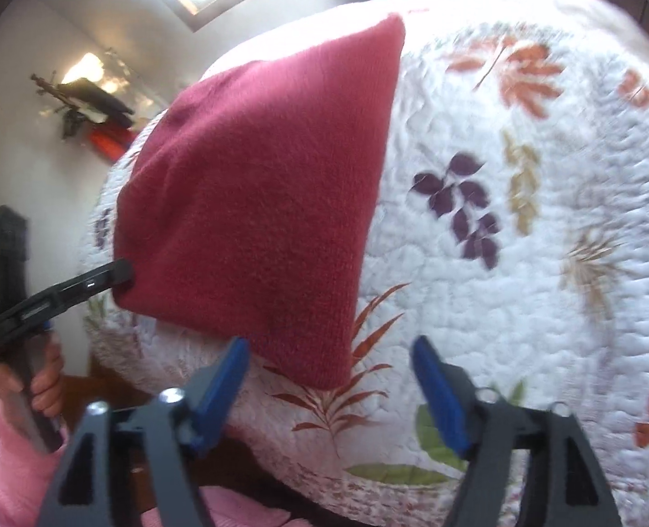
Q: Which one is closer up, pixel (517, 373) or pixel (207, 60)?
A: The nearer one is pixel (517, 373).
Q: What's the 3D distance pixel (549, 290) to pixel (345, 388)? No need to be exact.
A: I get 20cm.
Q: What's the camera's distance to pixel (345, 388)? No need to be exact.
A: The depth is 19cm.
Q: Depth reading at pixel (568, 247)? No need to be exact.
A: Roughly 20cm.
Q: What is the Euclidean distance between pixel (207, 60) and pixel (415, 78)? No need to be exact.
A: Estimated: 245cm.
Q: is the camera less than 30cm away from pixel (549, 290)
A: yes
